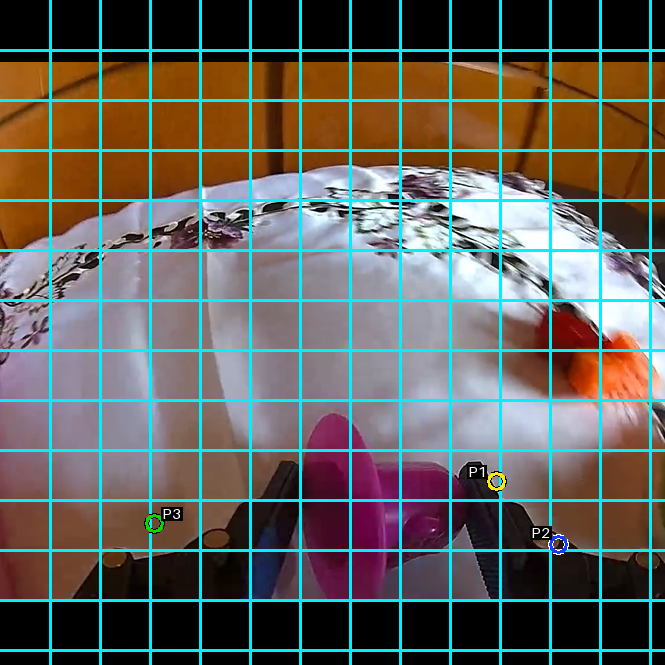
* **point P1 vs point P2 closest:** Point P2
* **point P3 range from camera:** 108 mm
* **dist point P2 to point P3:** 130 mm
